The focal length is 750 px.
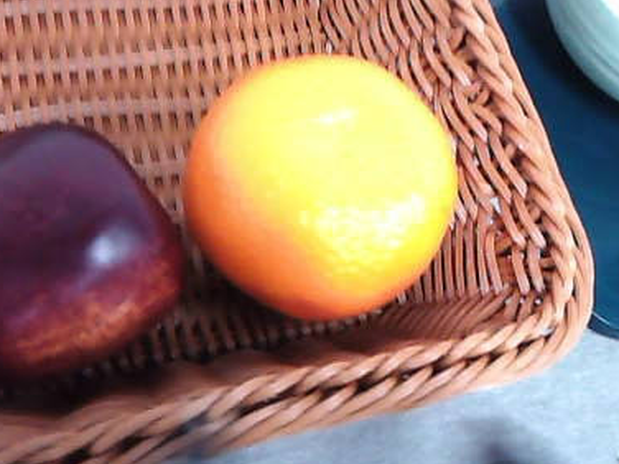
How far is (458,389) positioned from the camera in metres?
0.180

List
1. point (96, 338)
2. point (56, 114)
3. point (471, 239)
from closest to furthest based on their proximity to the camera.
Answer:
1. point (96, 338)
2. point (471, 239)
3. point (56, 114)

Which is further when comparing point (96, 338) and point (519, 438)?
point (96, 338)

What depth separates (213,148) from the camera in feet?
0.658

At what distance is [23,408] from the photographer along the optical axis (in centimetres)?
18.5

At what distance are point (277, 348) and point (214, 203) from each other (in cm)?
5.2

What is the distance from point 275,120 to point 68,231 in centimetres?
6.0

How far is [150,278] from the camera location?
0.603 ft

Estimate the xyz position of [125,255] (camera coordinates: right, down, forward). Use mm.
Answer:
(-43, 6, 179)

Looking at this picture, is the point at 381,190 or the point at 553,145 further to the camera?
the point at 553,145

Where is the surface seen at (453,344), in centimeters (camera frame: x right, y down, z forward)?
(3.6, 2.8, 18.2)

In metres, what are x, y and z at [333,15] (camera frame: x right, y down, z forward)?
(0.009, -0.081, 0.283)

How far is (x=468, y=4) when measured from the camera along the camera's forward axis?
23.6cm

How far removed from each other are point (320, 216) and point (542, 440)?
0.383 ft

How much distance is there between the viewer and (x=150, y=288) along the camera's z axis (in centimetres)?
18.5

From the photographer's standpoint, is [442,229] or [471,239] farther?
[471,239]

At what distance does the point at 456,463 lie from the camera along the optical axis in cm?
23.3

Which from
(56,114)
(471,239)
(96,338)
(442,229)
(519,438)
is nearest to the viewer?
(519,438)

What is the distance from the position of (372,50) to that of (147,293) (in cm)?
13.0

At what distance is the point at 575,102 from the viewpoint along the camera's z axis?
30.6cm

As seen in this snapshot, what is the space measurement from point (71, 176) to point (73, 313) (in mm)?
32

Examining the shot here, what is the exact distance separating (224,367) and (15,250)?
60mm

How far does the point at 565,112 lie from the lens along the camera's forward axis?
0.994ft
